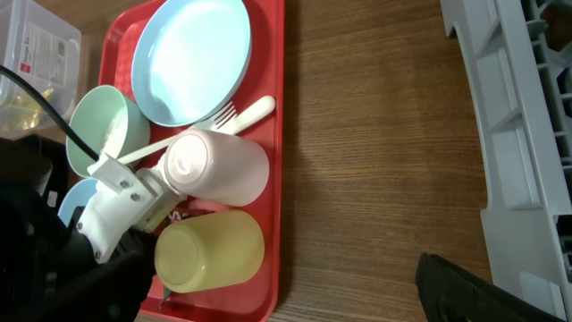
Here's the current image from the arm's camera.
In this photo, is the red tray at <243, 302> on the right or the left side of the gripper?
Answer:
left
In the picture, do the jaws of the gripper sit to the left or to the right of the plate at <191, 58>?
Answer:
right
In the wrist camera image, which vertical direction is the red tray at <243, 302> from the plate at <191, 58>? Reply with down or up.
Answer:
down
